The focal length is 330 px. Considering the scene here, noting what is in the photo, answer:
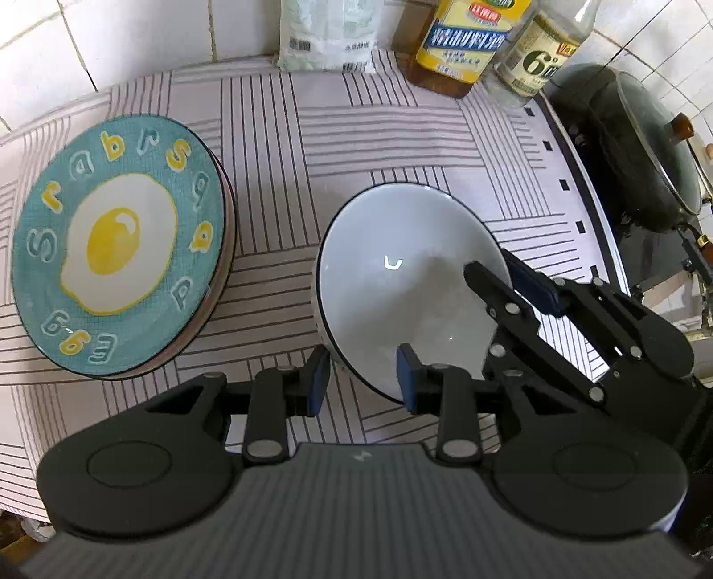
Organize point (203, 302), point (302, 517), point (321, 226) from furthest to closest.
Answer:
point (321, 226) > point (203, 302) > point (302, 517)

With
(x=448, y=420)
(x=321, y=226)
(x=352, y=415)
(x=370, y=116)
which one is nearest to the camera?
(x=448, y=420)

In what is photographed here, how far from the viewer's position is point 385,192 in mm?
161

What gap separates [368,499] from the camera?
0.05 meters

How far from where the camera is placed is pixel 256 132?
0.879 ft

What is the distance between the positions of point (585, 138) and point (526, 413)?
500mm

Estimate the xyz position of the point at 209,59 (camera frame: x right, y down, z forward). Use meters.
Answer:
(-0.163, -0.236, 0.278)

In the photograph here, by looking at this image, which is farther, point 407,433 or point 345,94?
point 345,94

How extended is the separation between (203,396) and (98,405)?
20.1cm

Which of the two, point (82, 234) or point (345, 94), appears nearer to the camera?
point (82, 234)

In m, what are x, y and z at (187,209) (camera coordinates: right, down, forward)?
(-0.123, -0.048, 0.214)

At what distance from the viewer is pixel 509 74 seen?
306mm

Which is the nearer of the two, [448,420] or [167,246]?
[448,420]

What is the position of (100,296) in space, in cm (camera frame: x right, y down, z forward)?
(-18.8, 1.5, 18.9)

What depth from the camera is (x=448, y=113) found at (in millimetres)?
319

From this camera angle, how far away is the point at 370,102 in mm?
301

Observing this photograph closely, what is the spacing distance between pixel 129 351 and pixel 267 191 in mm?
160

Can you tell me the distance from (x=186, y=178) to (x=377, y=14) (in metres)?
0.22

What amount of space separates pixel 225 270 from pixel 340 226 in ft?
0.32

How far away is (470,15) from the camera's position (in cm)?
21.7

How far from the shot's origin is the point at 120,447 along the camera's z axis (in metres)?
0.05

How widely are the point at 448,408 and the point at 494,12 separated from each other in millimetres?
310

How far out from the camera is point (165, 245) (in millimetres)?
209
